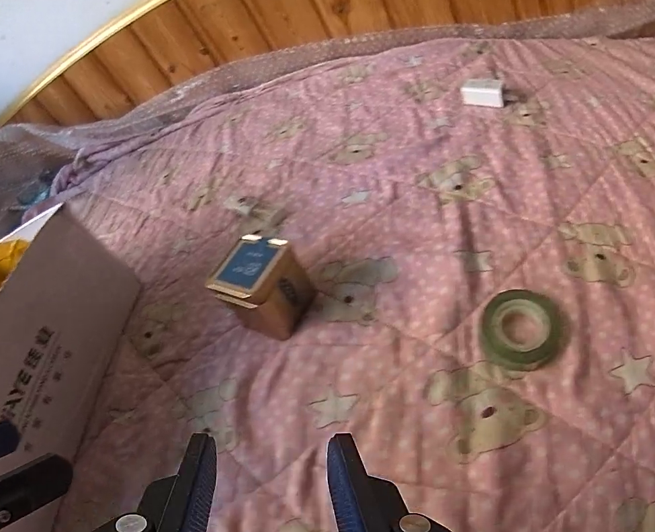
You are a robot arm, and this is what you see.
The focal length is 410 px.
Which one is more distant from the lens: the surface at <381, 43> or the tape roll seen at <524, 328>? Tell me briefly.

The farther one is the surface at <381, 43>.

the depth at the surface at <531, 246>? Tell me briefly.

It's roughly 0.256 metres from the lens.

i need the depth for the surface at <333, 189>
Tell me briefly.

0.372 metres from the camera.

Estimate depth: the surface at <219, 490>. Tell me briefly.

Estimated at 0.212 metres.

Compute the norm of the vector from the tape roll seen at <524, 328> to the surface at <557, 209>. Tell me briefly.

I get 0.107 metres.

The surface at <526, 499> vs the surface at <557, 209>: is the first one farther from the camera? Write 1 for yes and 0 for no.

0

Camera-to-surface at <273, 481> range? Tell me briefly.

0.206 metres, roughly.

